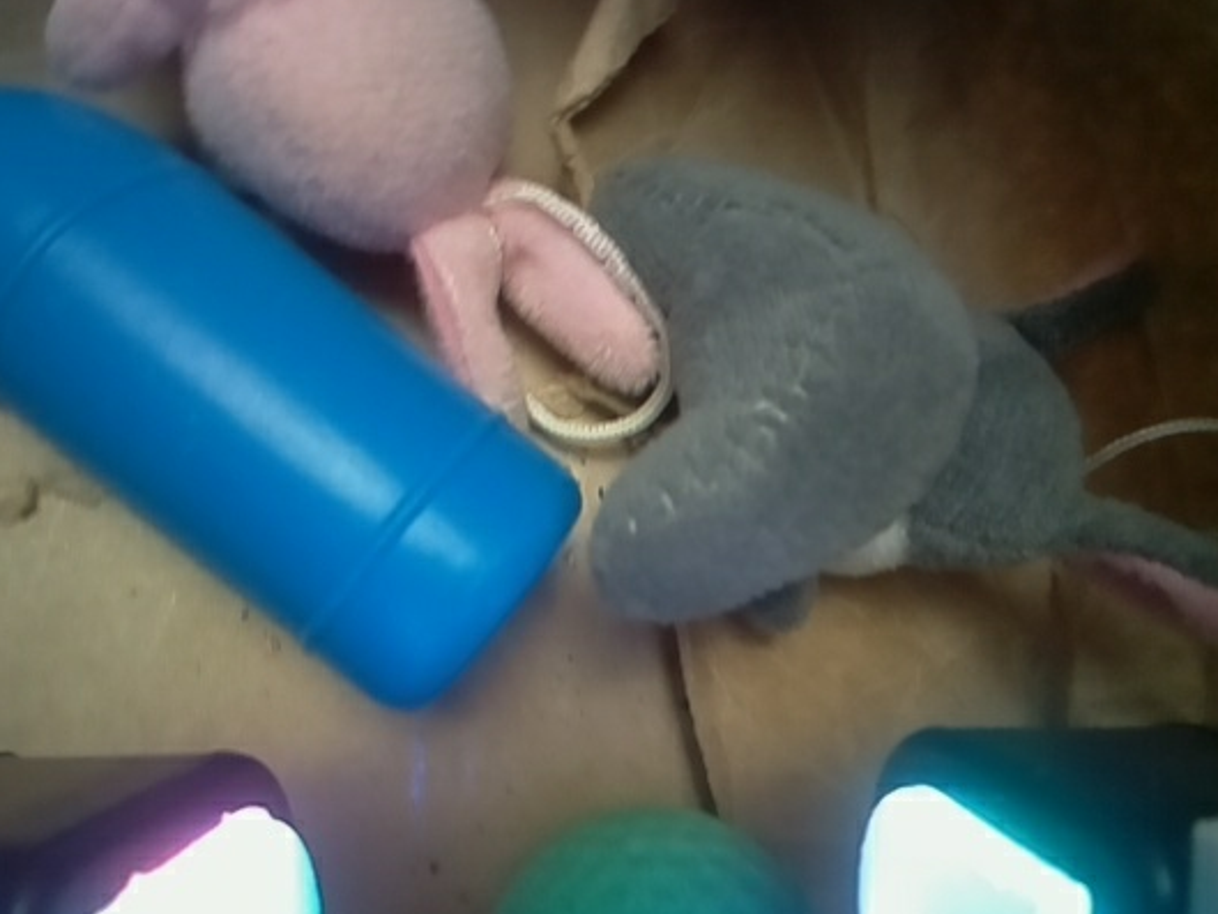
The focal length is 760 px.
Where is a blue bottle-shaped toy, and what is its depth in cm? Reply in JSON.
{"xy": [206, 364], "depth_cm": 6.8}
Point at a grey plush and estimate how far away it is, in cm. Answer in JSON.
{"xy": [827, 433], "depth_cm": 6.8}
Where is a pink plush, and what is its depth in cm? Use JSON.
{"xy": [344, 88], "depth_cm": 7.2}
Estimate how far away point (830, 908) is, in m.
0.100
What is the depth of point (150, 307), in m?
0.068
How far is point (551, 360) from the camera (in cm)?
10.3
